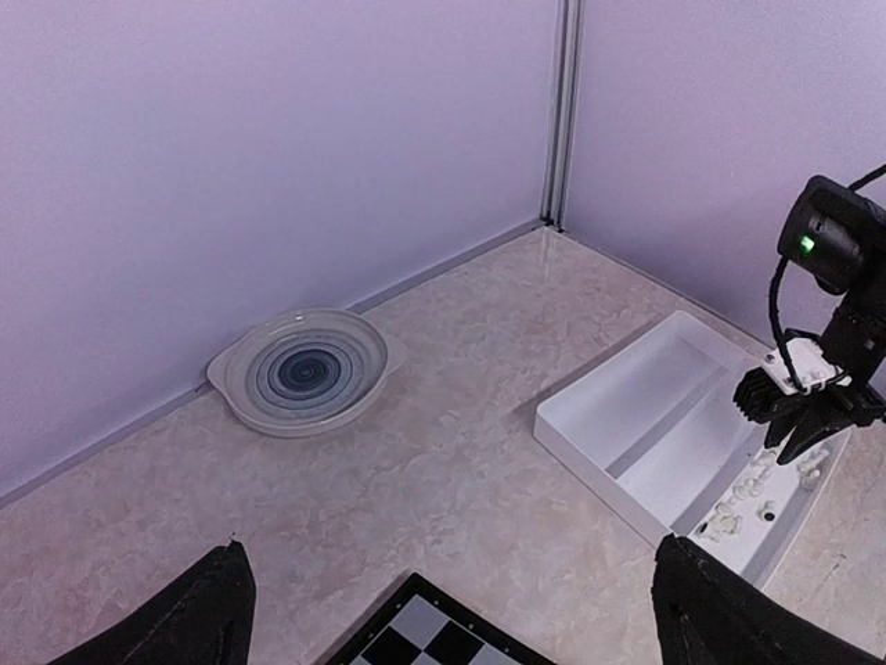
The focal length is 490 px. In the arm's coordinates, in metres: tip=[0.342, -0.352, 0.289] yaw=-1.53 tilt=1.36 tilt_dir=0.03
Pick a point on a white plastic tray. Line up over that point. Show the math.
White plastic tray: at (651, 430)
Where the gripper would land: below the picture
Error right in the picture ~ 0.213 m
Error up in the picture ~ 0.258 m
Picture right, in the arm's axes = (cos(yaw), sin(yaw)) = (cos(-1.53), sin(-1.53)) = (0.041, -0.999)
Picture up, in the arm's axes = (-sin(yaw), cos(yaw)) = (0.999, 0.041)
Move = error right * picture right + error up * picture up = 0.213 * (0.041, -0.999) + 0.258 * (0.999, 0.041) = (0.266, -0.202) m
New position = tip + move = (0.342, -0.352) + (0.266, -0.202) = (0.608, -0.554) m
Length of the move = sqrt(0.266**2 + (-0.202)**2) = 0.334 m
Lined up already (within 0.02 m)? 0.334 >= 0.02, so no
